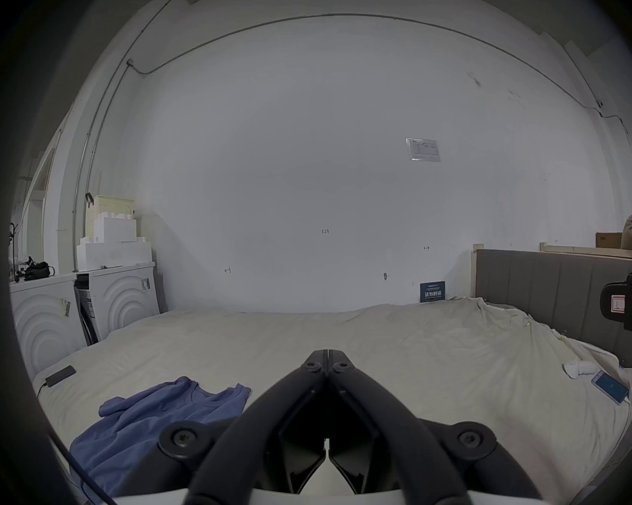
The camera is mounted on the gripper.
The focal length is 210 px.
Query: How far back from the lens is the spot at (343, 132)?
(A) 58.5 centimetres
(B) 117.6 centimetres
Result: (B) 117.6 centimetres
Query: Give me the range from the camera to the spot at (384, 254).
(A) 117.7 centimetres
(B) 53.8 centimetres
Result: (A) 117.7 centimetres
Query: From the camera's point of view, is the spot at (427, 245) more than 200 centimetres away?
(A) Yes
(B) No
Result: (B) No
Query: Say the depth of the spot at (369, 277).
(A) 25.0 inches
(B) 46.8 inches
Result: (B) 46.8 inches
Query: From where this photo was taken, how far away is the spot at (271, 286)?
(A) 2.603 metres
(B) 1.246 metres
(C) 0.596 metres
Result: (B) 1.246 metres
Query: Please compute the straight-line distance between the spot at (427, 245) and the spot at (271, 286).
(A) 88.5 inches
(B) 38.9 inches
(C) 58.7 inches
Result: (B) 38.9 inches
